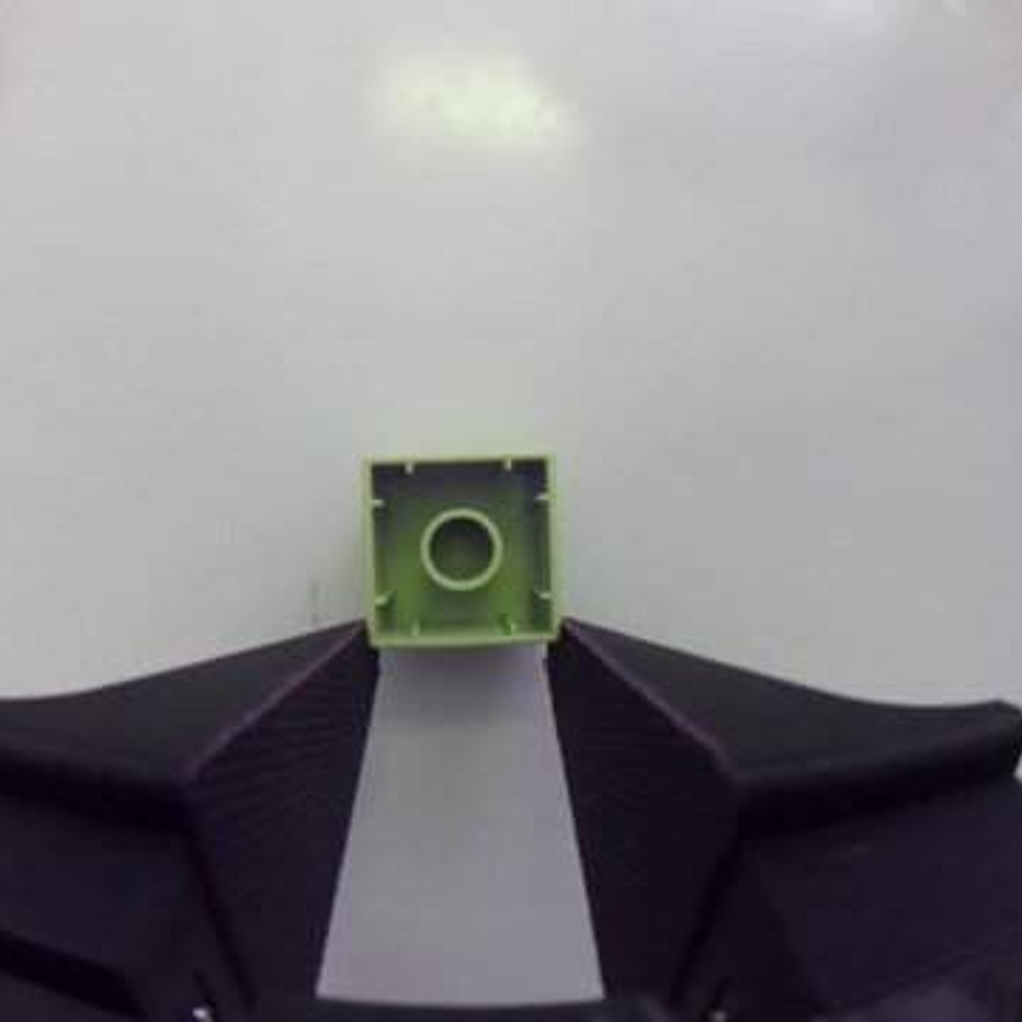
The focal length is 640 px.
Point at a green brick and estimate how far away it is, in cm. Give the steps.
Position in the image: (464, 555)
Endpoints: (367, 550), (552, 550)
Span in the image = 552 − 367 = 185 px
True span ≈ 3.1 cm
Distance = focal length × true span ÷ span in the image = 640 × 3.1 ÷ 185 = 10.7 cm
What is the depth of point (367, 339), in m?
0.128
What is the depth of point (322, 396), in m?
0.127
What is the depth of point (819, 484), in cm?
12.9
